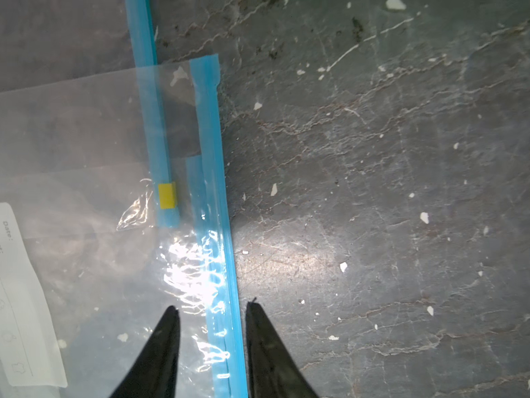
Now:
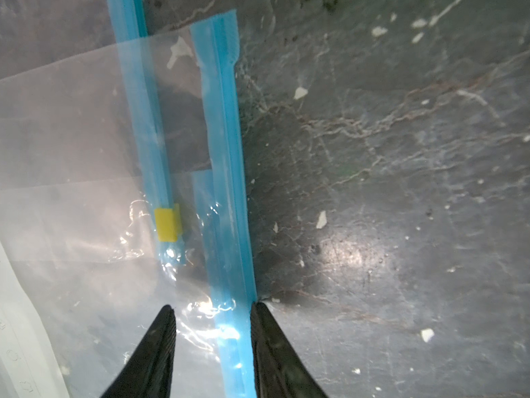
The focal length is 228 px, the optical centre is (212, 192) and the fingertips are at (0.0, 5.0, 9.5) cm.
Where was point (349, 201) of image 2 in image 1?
[290, 176]
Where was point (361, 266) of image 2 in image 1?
[300, 221]
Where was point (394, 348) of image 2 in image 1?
[324, 280]
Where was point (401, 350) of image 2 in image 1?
[328, 281]
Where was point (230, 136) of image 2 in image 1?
[214, 132]
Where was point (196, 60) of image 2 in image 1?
[191, 81]
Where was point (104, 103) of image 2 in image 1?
[120, 108]
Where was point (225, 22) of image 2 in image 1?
[212, 60]
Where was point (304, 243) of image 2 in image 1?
[263, 207]
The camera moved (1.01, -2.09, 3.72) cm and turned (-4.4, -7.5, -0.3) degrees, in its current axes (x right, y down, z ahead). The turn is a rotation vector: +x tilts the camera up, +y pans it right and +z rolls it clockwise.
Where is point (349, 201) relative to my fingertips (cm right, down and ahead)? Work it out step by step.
Same point in image 1: (290, 176)
Lens distortion: small
With the camera's turn undone = (290, 176) rotated by (4.4, 7.5, 0.3) degrees = (326, 157)
Parallax in y = 157 - 201 = -44 px
Pixels from centre = 157 - 192 = -35 px
Depth = (focal length × move down - pixels from centre × move ahead) / parallax = (228 × (-2.09) - (-35) × 3.72) / (-44) = (-476.52 - (-130.2)) / (-44) = -346.32 / (-44) = 7.9 cm
Right of the camera = (x - centre x) × depth / focal length = (349 - 212) × 7.9 / 228 = 4.7 cm
Down from the camera = (y - centre y) × depth / focal length = (201 - 192) × 7.9 / 228 = 0.3 cm
From the fingertips = (right, down, depth) - fingertips = (4.7, 0.3, 7.9) - (0.0, 5.0, 9.5) = (4.7, -4.7, -1.6) cm
Between the fingers? no
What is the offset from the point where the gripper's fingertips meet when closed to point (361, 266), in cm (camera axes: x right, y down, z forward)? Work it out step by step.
Same point in image 1: (300, 221)
Lens distortion: small
With the camera's turn undone = (300, 221) rotated by (4.4, 7.5, 0.3) degrees = (335, 205)
Parallax in y = 205 - 266 = -61 px
Pixels from centre = 205 - 192 = 13 px
Depth = (focal length × move down - pixels from centre × move ahead) / parallax = (228 × (-2.09) - 13 × 3.72) / (-61) = (-476.52 - 48.36) / (-61) = -524.88 / (-61) = 8.6 cm
Right of the camera ≈ 5.6 cm
Down from the camera ≈ 2.6 cm
From the fingertips = (right, down, depth) - fingertips = (5.6, 2.6, 8.6) - (0.0, 5.0, 9.5) = (5.6, -2.4, -0.9) cm
Between the fingers? no
